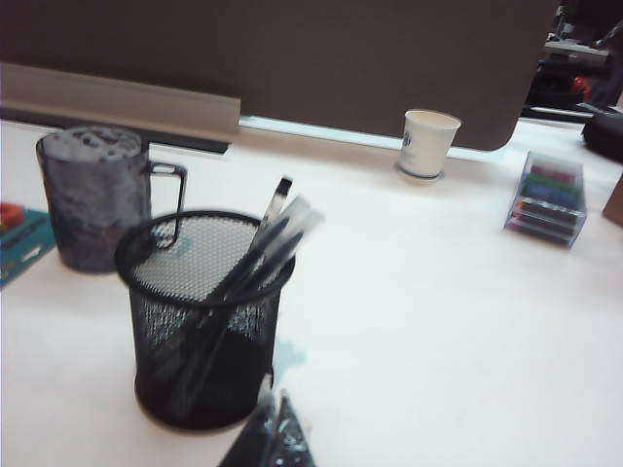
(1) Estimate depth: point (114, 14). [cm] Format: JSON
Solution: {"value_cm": 64.2}
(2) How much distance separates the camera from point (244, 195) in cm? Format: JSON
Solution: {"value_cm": 51.0}
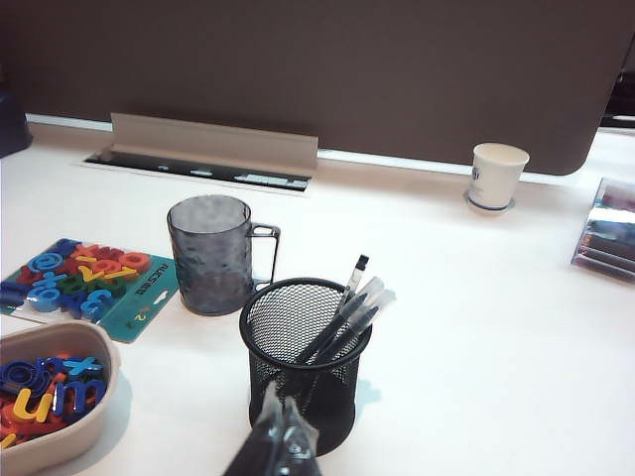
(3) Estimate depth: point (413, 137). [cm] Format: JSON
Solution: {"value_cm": 73.7}
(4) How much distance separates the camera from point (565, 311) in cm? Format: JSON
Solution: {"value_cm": 47.7}
